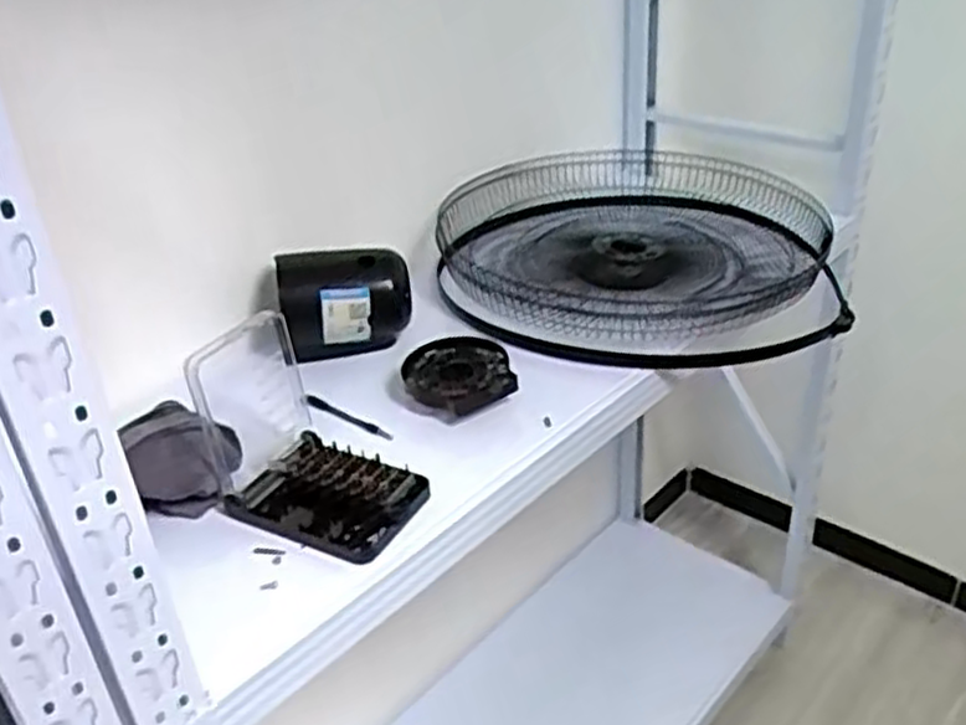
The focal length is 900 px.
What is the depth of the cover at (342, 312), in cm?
108.2
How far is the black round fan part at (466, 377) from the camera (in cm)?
97.2
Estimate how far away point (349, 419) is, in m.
0.946
